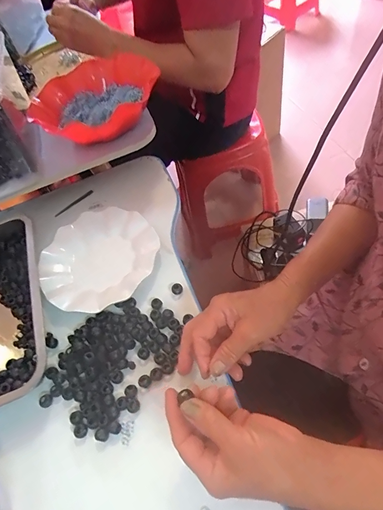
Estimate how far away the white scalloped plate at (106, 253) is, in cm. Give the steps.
Edges: (38, 260), (155, 260)
True span ≈ 18.1 cm
Span in the image = 155 - 38 = 117 px
Focal length ≈ 340 px
Distance from the camera = focal length · true span / span in the image = 340 · 18.1 / 117 = 52.6 cm
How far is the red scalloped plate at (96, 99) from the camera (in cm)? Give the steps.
Edges: (31, 100), (147, 100)
True span ≈ 21.1 cm
Span in the image = 147 - 31 = 116 px
Distance from the camera = focal length · true span / span in the image = 340 · 21.1 / 116 = 61.8 cm
